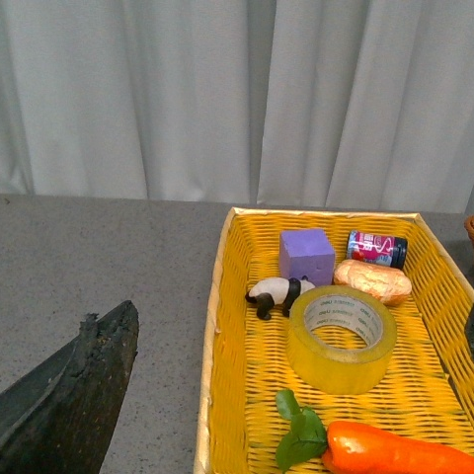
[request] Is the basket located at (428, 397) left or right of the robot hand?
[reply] Right.
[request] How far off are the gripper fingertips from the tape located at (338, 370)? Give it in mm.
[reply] 295 mm.
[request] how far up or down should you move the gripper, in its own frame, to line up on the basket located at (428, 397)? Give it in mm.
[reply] Down 264 mm.
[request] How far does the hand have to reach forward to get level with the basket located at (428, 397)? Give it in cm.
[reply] 18 cm.
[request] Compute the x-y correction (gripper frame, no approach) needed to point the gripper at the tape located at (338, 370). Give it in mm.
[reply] Right 62 mm, down 223 mm.
